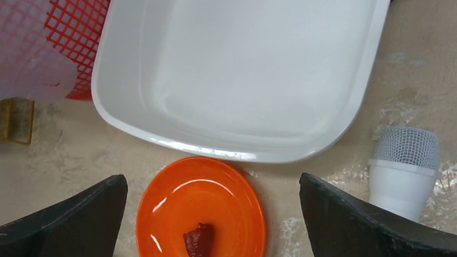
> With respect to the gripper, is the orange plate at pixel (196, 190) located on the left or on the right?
left
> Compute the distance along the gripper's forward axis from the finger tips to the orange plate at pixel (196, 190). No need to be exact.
4 in
